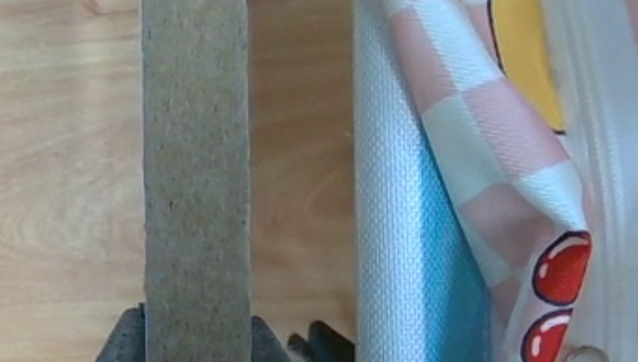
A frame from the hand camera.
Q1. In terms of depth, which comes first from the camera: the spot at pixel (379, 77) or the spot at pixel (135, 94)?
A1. The spot at pixel (379, 77)

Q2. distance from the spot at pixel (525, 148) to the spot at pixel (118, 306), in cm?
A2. 24.2 cm

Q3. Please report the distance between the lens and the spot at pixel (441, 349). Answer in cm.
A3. 14.8 cm

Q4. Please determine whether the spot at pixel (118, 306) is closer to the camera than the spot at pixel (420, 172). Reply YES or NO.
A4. NO

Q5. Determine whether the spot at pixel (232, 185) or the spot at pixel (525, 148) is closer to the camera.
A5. The spot at pixel (232, 185)

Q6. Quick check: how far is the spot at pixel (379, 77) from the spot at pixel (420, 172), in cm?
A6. 1.8 cm

